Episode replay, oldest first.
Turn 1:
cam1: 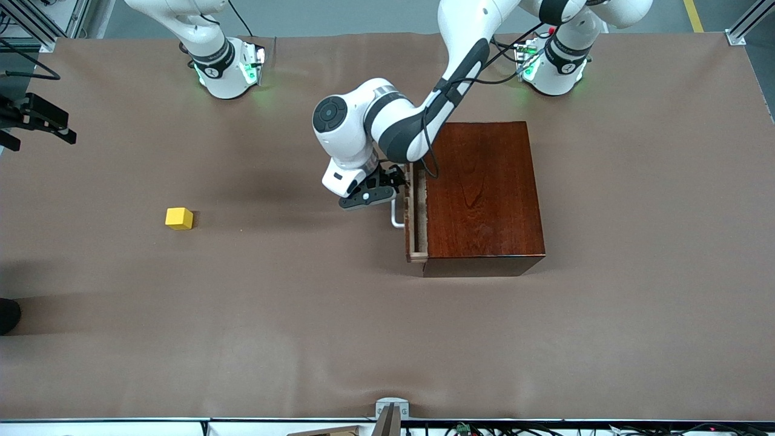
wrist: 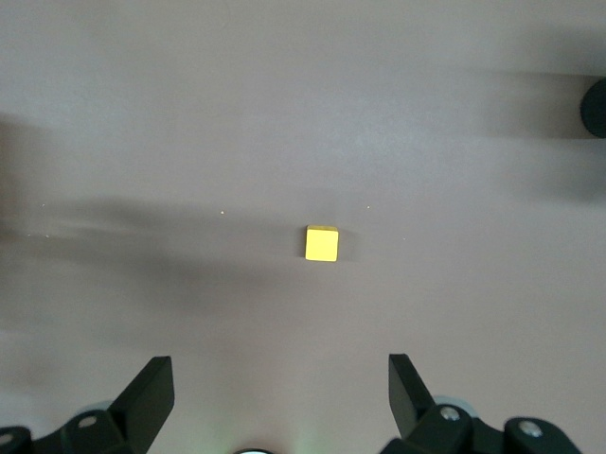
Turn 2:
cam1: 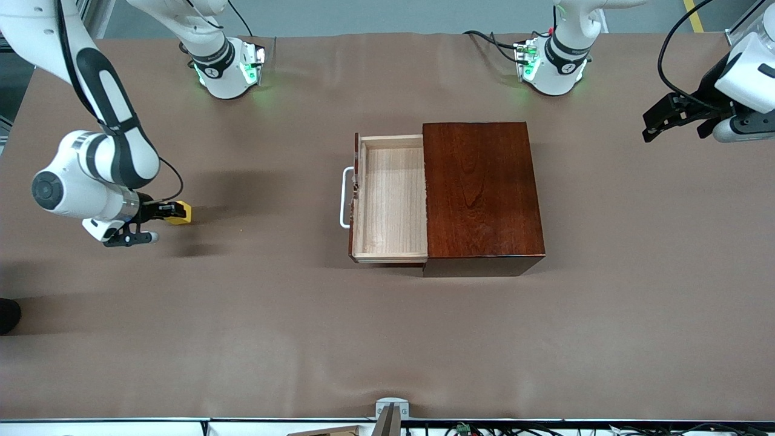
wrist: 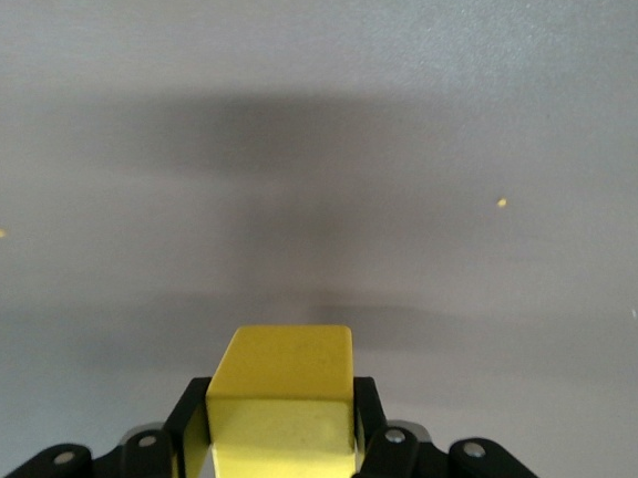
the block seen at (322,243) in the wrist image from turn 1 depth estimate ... 22.7 inches.
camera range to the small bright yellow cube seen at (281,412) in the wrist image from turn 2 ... 5.3 inches.
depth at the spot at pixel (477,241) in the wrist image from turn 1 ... 24.4 inches.
